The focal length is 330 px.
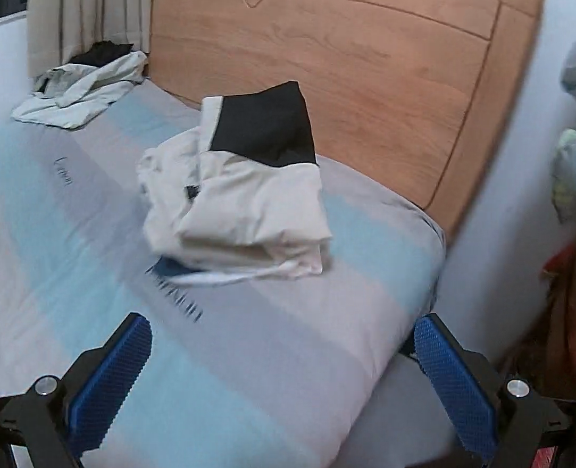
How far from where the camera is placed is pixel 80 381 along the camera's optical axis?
0.07 meters

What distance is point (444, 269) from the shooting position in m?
0.79

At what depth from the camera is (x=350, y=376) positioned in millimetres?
418

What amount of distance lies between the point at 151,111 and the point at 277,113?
0.65 metres

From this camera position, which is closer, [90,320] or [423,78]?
[90,320]

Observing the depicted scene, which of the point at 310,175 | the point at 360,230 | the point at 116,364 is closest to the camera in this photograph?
the point at 116,364

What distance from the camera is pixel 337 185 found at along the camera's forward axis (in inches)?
27.12

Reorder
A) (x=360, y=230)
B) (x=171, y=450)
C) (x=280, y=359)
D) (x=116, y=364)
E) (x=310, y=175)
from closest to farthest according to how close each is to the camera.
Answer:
(x=116, y=364) → (x=171, y=450) → (x=280, y=359) → (x=310, y=175) → (x=360, y=230)

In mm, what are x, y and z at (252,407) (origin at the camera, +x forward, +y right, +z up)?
(365, -43, -214)

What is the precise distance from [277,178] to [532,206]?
55.9cm

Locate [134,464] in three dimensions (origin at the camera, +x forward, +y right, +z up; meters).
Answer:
(0.286, -0.179, -0.272)

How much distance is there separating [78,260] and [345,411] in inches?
20.00

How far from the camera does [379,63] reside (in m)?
0.59

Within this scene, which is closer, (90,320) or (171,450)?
(171,450)

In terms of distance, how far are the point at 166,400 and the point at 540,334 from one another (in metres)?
0.71

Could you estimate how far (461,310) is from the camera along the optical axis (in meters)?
0.81

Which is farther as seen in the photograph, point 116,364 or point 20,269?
point 20,269

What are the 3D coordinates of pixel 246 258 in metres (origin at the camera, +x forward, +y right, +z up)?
(0.481, -0.061, -0.036)

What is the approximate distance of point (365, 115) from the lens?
0.67 metres

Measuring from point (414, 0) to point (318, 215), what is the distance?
1.529ft

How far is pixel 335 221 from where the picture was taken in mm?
614

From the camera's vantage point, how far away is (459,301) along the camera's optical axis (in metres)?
0.81

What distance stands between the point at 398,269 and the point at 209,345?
1.121ft
